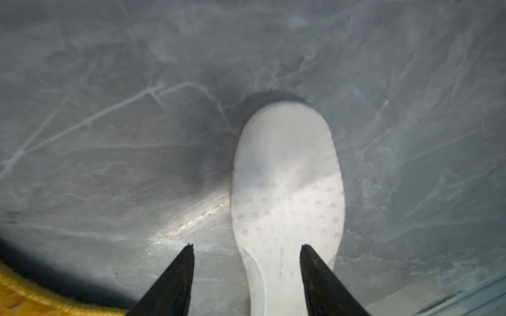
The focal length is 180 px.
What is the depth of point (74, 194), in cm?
11.1
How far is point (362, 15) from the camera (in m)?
0.104
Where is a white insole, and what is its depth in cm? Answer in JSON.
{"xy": [287, 204], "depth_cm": 12.2}
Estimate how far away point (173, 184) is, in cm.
11.8
